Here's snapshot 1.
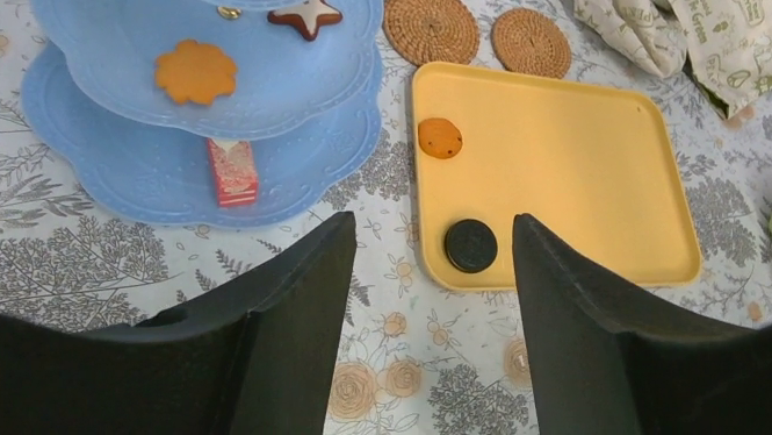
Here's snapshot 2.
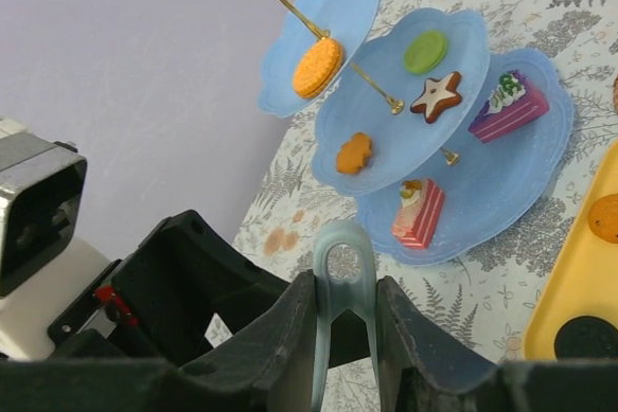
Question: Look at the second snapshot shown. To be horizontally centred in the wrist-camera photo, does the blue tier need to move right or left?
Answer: left

